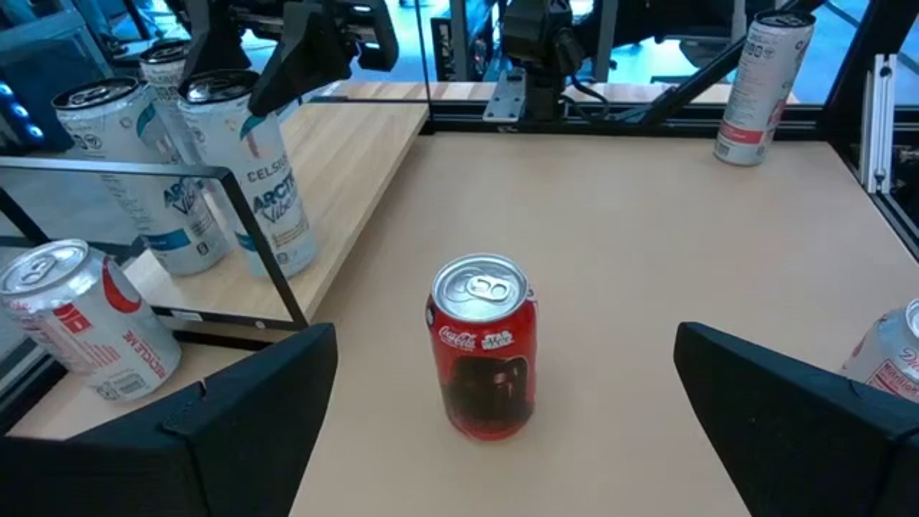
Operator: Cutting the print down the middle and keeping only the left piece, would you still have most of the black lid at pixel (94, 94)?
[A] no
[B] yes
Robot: [B] yes
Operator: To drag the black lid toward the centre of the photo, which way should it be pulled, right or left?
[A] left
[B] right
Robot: [B] right
